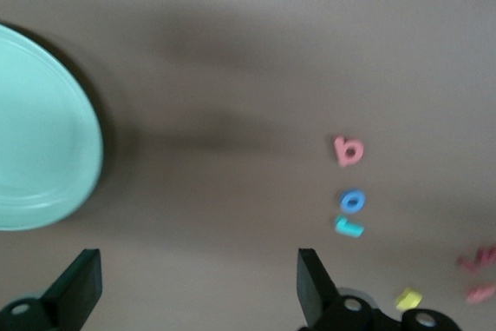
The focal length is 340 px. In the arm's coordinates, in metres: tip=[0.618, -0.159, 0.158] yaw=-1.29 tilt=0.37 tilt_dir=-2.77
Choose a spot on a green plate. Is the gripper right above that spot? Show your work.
Green plate: pixel (22, 142)
Spot straight below the gripper: (203, 116)
Error right in the image ≈ -0.170 m
Error up in the image ≈ -0.019 m
Image right, in the arm's axes = (cos(yaw), sin(yaw)) = (cos(-1.29), sin(-1.29)) = (0.277, -0.961)
Image up, in the arm's axes = (-sin(yaw), cos(yaw)) = (0.961, 0.277)
Move = error right * image right + error up * image up = -0.170 * (0.277, -0.961) + (-0.019) * (0.961, 0.277) = (-0.065, 0.158) m
Target = tip + move = (0.618, -0.159) + (-0.065, 0.158) = (0.553, -0.001) m
Length of the move = sqrt((-0.065)^2 + 0.158^2) = 0.171 m
Lined up (within 0.02 m)? 0.171 >= 0.02, so no
